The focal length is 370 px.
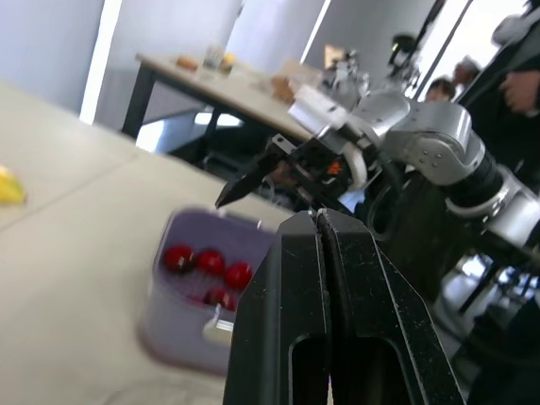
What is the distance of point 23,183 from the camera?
421 mm

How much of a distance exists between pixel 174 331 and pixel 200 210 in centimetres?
13.4

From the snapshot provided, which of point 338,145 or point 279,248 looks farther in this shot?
point 338,145

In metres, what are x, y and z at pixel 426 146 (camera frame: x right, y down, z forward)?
(0.133, -0.047, 0.309)

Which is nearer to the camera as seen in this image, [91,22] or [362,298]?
[362,298]

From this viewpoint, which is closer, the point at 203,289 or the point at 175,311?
the point at 175,311

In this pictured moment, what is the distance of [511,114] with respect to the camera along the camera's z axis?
91.5 centimetres

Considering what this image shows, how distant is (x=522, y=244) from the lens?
1.105 ft

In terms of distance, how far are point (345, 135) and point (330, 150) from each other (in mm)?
18

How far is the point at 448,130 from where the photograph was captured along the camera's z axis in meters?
0.301

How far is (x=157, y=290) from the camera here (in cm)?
26.8

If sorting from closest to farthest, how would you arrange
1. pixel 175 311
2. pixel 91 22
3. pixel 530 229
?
pixel 175 311 < pixel 530 229 < pixel 91 22

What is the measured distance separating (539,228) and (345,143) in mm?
202

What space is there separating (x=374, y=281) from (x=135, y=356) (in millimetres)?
280

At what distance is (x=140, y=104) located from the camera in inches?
46.43

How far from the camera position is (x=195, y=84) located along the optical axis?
114.5 centimetres

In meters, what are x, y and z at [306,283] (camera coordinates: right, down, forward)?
(0.006, 0.014, 0.064)

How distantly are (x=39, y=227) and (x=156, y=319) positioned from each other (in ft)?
0.612

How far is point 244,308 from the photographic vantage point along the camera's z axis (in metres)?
0.064

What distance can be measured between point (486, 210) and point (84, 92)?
1.163m

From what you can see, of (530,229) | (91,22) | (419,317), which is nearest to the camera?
(419,317)

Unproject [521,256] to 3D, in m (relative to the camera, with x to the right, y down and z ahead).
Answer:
(0.236, 0.051, 0.339)

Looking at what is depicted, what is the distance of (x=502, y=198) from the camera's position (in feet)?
1.102
